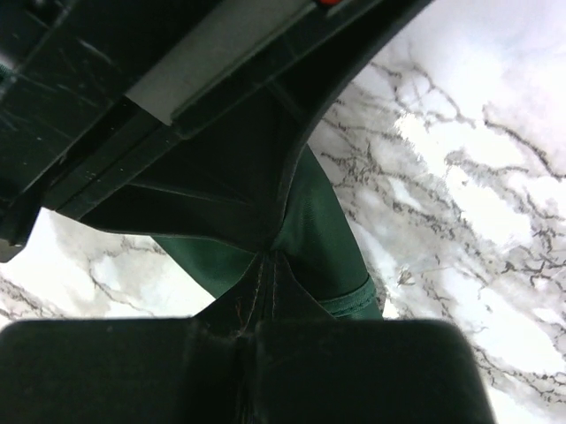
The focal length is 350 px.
Let me know the depth of the surface at [118, 336]. A rough figure will do. Don't use digits. Three centimetres.
Can you tell if the surface at [163, 305] is closer to the camera than the surface at [493, 187]? True or false? False.
Please compare the surface at [444, 64] and the surface at [515, 336] and say which is nearer to the camera. The surface at [444, 64].
Distance, the surface at [163, 305] to the surface at [493, 187]? A rough figure will do. Don't use digits. Seventeen centimetres.
camera to the surface at [325, 150] distance pls
A rough figure will do. Don't use digits. Fourteen centimetres.
Estimate the camera's range to the surface at [371, 190]. A rough figure will do. Don't use digits. Fifteen centimetres.
